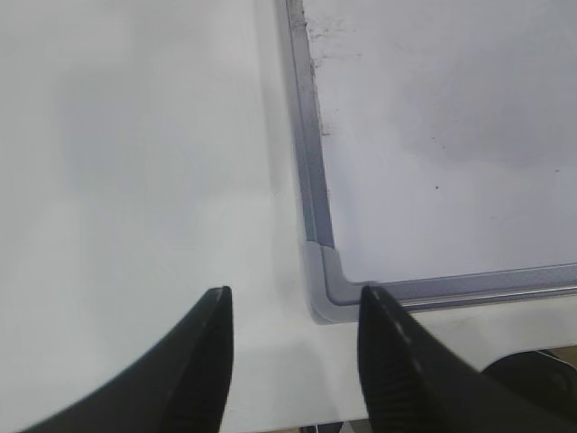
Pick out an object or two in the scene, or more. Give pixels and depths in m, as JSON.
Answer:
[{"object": "blackboard", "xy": [320, 280], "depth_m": 0.259}]

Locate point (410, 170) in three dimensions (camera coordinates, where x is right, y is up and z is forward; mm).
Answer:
(76, 20, 277)

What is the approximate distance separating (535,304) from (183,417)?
255 millimetres

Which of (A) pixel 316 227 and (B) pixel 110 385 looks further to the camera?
(A) pixel 316 227

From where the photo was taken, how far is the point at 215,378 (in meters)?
0.098

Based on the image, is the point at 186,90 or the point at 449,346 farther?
the point at 186,90

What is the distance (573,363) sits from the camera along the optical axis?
259 millimetres

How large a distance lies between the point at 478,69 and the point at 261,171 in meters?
0.157

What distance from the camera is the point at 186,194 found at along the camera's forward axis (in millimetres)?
275

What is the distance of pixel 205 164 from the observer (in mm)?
279

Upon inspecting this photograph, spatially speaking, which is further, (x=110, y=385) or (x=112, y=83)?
(x=112, y=83)

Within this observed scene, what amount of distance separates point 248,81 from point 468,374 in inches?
9.74

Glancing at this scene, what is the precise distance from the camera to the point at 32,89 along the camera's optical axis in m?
0.289

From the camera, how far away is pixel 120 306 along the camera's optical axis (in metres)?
0.261

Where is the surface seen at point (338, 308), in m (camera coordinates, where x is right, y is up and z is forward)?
(0.029, -0.061, 0.254)

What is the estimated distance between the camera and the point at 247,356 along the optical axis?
0.255 metres

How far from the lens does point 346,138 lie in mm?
281

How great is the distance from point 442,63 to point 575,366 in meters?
0.200
